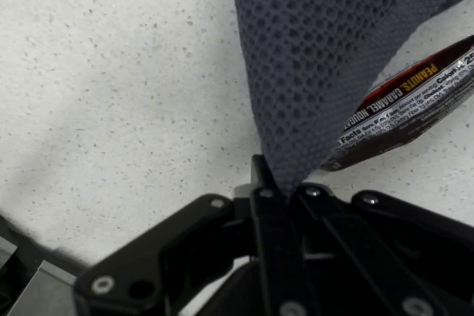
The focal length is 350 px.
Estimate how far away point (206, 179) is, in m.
0.272
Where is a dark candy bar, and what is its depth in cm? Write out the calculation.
Pixel: (417, 101)
Edges: (395, 76), (430, 127)
Size in the image = sqrt((430 - 395)^2 + (127 - 76)^2) = 62 px
Physical size ≈ 3.6 cm
Distance = focal length * physical size / size in the image = 350 * 3.6 / 62 = 20.3 cm
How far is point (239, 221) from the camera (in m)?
0.118
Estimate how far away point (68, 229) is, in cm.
31.1
